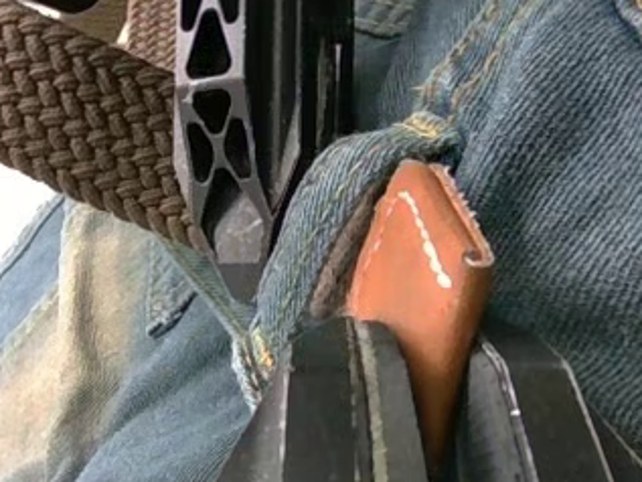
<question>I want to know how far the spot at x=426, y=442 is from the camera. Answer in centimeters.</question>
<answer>Roughly 8 centimeters</answer>
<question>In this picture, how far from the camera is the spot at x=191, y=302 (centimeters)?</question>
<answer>Roughly 23 centimeters</answer>
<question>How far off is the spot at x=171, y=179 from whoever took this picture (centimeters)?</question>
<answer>Roughly 16 centimeters</answer>
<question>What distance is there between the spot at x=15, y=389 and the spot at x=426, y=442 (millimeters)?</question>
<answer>Roughly 280 millimeters</answer>
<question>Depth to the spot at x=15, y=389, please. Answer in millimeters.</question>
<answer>Roughly 325 millimeters</answer>
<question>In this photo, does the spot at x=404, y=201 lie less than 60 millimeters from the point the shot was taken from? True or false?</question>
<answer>False</answer>
